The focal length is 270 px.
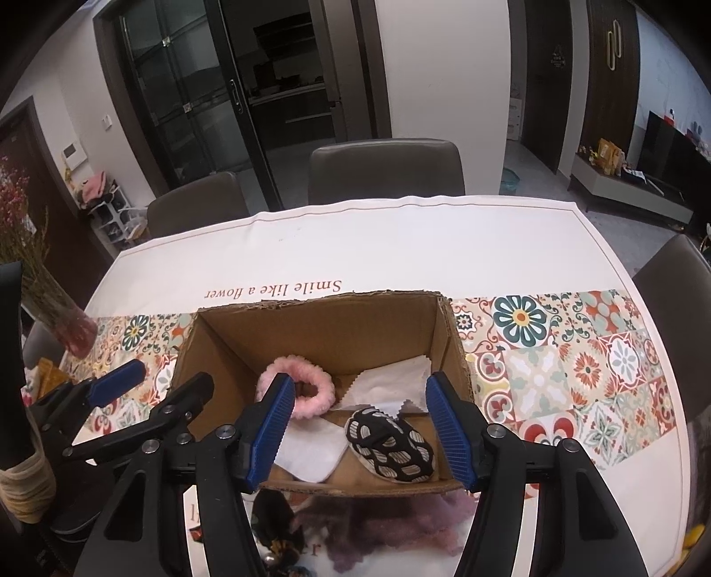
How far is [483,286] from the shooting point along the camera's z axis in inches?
15.84

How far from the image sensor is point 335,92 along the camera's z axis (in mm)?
1170

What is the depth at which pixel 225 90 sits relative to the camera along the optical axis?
1005mm

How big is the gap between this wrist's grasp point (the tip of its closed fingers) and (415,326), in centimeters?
13.1

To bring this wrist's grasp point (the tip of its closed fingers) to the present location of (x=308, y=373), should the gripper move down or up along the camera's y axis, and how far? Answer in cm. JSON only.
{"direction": "down", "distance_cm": 3.6}

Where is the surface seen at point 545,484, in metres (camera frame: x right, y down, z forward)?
(0.065, 0.062, 0.063)

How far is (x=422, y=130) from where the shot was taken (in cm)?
111.6

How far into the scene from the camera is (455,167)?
55.5cm

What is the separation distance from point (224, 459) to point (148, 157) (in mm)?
2042

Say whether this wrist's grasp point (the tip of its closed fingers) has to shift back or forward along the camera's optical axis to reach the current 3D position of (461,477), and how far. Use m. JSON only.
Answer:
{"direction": "back", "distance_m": 0.055}

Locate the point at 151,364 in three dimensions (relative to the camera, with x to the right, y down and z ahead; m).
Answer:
(-0.387, 0.108, 0.394)

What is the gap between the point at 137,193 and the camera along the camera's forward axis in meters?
1.345

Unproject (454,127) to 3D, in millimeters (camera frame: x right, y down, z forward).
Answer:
(464, -877, 1077)

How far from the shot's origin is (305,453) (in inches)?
10.64

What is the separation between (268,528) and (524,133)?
394.1cm

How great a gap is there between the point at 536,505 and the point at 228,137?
2.017m

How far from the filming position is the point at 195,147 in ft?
4.223

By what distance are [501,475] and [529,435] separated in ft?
0.909

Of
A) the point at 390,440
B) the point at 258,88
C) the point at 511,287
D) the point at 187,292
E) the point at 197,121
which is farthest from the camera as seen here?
the point at 258,88

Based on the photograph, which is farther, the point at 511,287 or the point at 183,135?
the point at 183,135

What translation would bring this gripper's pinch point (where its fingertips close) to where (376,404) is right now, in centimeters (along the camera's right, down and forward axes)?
(1.8, 7.5, 16.6)

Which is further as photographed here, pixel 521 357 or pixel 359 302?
pixel 521 357

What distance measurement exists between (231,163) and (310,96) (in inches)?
71.62

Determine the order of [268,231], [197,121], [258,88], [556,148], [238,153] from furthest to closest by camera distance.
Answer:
[258,88], [556,148], [238,153], [197,121], [268,231]

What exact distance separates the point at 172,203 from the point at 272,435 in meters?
0.829

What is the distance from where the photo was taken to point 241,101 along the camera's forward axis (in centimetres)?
105.5
